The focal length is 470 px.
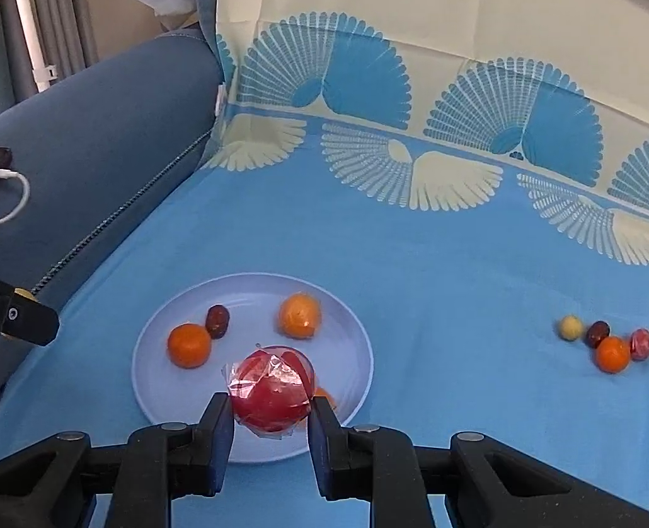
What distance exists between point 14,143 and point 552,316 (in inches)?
23.26

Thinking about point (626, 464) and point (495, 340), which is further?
point (495, 340)

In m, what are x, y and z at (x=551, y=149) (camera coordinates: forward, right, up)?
(0.634, 0.341, 0.172)

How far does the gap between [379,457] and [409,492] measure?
16 millimetres

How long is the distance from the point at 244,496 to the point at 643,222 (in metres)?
0.640

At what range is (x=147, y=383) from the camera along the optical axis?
36.2 cm

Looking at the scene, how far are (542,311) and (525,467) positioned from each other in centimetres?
43.4

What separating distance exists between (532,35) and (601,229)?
0.286 metres

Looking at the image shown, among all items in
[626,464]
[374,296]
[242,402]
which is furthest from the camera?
[374,296]

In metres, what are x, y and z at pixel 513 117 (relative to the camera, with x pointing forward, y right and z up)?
(0.632, 0.279, 0.215)

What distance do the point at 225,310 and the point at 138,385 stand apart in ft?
0.362

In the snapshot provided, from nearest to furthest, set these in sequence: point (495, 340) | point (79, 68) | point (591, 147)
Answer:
1. point (495, 340)
2. point (591, 147)
3. point (79, 68)

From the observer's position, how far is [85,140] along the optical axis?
45.6cm

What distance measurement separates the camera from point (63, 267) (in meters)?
0.430

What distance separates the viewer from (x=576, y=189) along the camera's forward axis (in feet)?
2.112

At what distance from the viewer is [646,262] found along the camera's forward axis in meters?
0.534

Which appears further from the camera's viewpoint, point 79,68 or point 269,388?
point 79,68

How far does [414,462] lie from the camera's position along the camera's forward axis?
0.083 m

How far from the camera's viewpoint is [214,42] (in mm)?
687

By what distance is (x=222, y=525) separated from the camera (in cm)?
28.8

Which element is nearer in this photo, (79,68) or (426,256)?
(426,256)

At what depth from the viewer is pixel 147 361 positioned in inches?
14.87

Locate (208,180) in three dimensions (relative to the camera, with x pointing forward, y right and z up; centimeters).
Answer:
(63.3, -15.9, 11.6)
